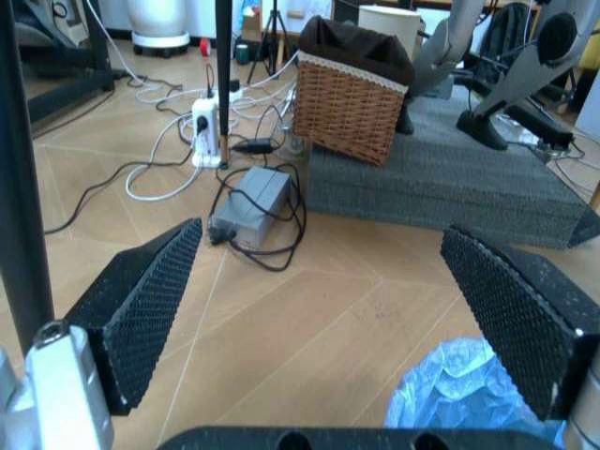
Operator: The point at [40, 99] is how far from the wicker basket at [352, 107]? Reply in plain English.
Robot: Just about 1208 mm.
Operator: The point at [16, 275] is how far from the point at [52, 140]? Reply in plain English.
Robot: Just about 1075 mm.
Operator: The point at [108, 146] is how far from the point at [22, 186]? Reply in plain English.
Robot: Just about 975 mm.
